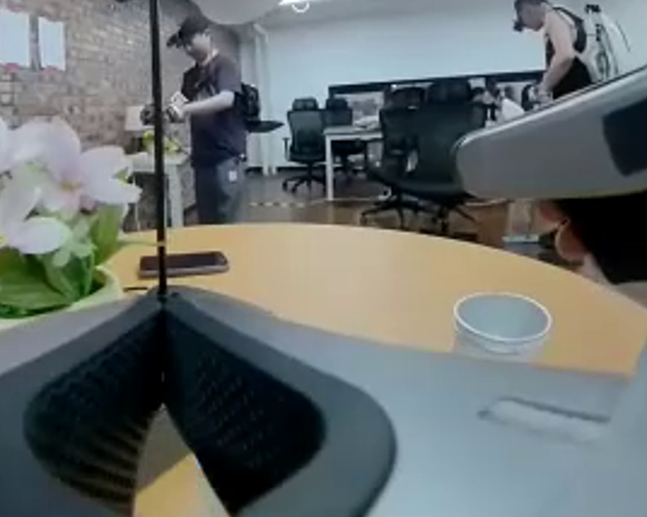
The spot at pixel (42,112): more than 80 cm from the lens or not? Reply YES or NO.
YES

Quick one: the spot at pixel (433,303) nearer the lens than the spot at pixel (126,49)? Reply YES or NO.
YES

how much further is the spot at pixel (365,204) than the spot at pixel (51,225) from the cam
379 cm

